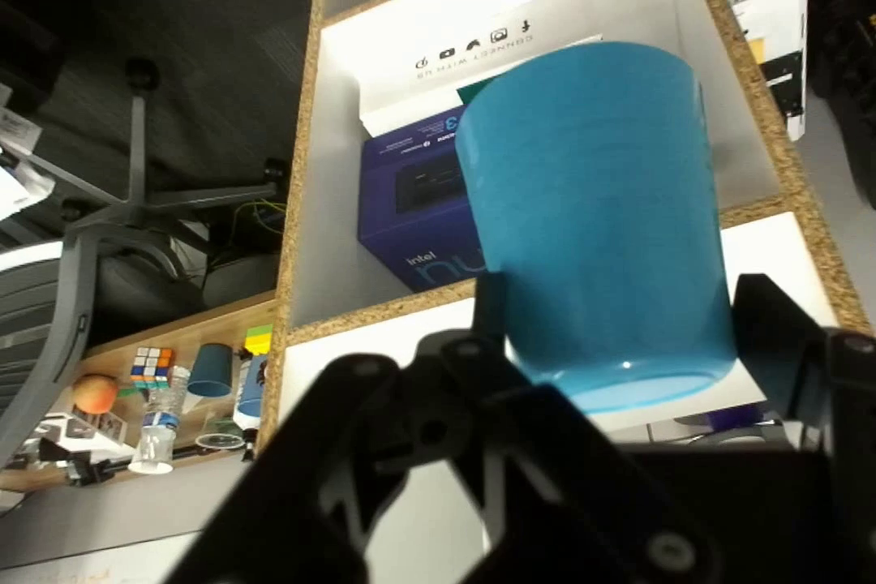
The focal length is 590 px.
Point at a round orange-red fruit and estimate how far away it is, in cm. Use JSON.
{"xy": [96, 392], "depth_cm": 108.7}
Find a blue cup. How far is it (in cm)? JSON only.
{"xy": [596, 187], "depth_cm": 14.9}
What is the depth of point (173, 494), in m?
1.527
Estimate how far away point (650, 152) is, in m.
0.153
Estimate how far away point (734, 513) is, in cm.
8.3
